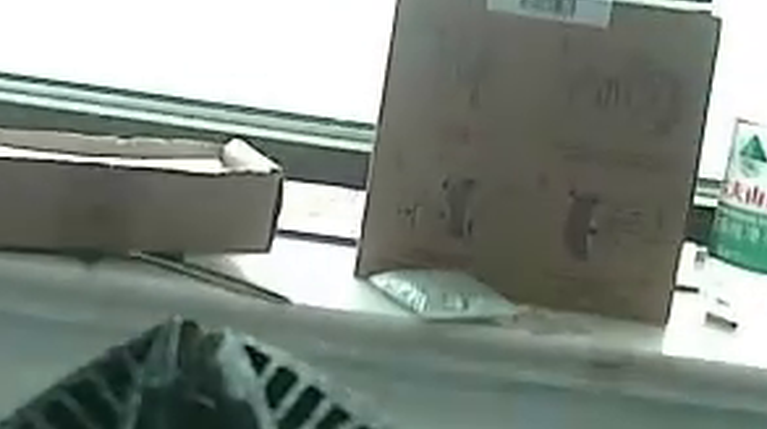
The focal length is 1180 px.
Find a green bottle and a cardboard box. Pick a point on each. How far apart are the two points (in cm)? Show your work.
Green bottle: at (763, 200), depth: about 74.2 cm
Cardboard box: at (545, 145), depth: about 64.1 cm
Gap across the image: about 16.1 cm
Depth gap = 74.2 - 64.1 = 10.1 cm
Distance = sqrt(gap across the image^2 + depth gap^2) = sqrt(16.1^2 + 10.1^2) = 19.0 cm
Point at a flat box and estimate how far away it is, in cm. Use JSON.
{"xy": [98, 194], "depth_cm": 63.6}
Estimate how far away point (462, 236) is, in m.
0.654
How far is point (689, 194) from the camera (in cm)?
63.4
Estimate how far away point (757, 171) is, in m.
0.742
